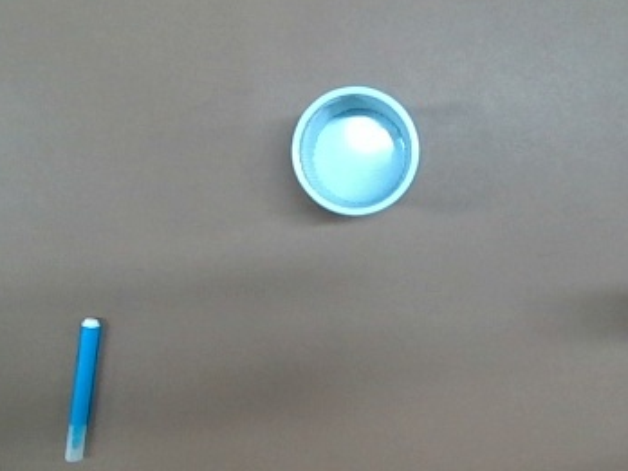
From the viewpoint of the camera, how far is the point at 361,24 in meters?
0.586

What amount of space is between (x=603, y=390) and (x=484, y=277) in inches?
5.93

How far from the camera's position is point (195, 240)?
615 mm

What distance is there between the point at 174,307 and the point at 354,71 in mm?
255

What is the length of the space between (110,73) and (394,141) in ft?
0.794

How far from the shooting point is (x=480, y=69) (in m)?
0.580

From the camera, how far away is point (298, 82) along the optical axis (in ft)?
1.952

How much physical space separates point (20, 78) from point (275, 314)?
0.289m

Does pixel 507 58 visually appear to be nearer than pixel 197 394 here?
Yes

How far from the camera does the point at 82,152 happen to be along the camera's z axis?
617 millimetres

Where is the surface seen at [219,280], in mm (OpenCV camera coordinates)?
(-81, 40, 617)

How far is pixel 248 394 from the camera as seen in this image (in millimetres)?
624

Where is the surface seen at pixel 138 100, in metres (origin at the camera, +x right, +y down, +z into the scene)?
(-0.145, -0.111, 0.609)

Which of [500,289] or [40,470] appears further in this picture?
[40,470]

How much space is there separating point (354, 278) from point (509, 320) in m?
0.141

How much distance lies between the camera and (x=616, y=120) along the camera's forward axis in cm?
57.3

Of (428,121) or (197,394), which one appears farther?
(197,394)

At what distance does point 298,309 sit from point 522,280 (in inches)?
7.73

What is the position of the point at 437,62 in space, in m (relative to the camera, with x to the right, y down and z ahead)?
(0.103, -0.142, 0.583)

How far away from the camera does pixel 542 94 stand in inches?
22.73

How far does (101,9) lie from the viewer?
0.605m
